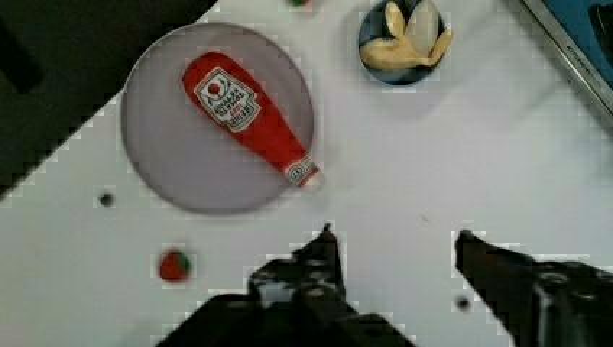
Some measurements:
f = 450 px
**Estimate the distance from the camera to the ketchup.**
around 21.1 inches

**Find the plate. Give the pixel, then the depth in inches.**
[166, 155], 22.5 inches

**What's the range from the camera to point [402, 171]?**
around 23.4 inches

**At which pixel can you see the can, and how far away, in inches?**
not found

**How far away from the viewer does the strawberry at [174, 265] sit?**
around 22.8 inches

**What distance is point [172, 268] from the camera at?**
around 22.8 inches

